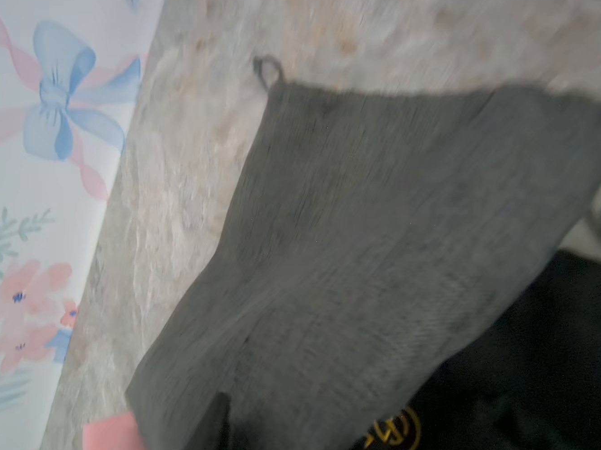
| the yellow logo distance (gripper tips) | 10.2 centimetres |
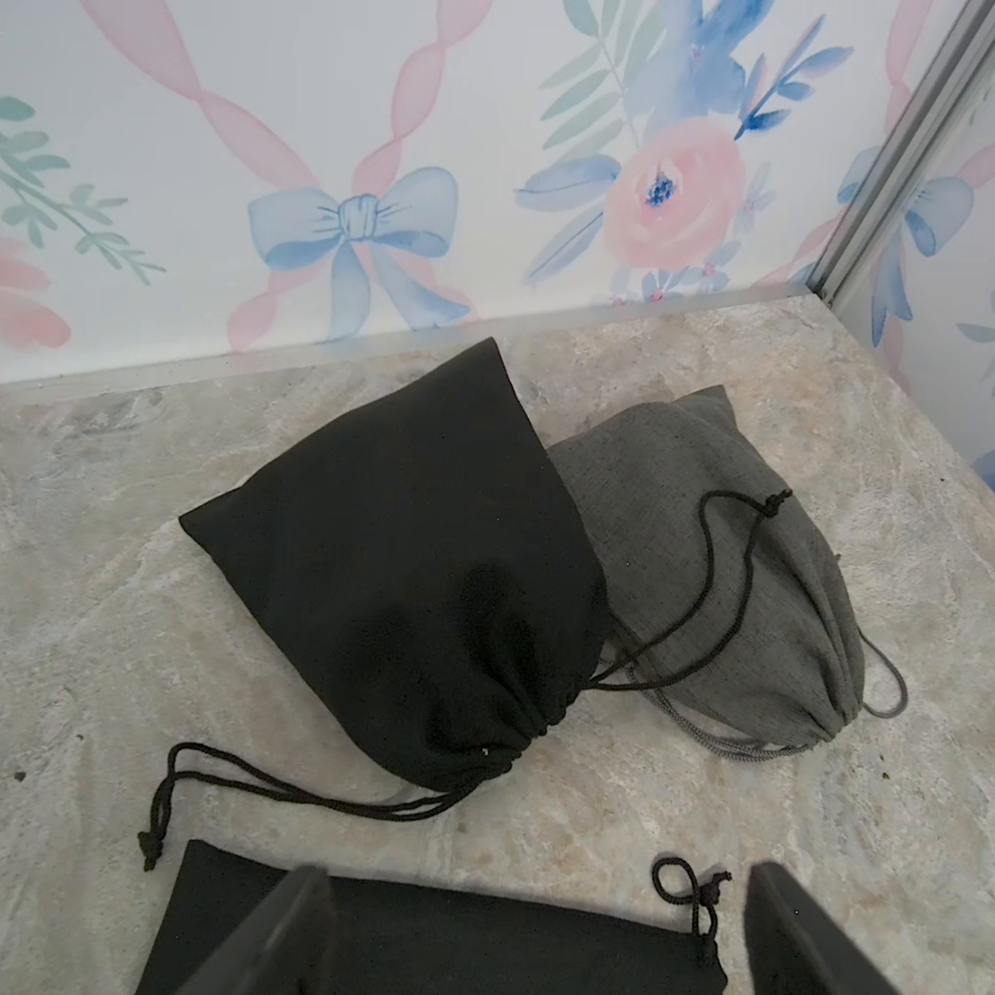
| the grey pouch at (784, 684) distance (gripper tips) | 26.0 centimetres |
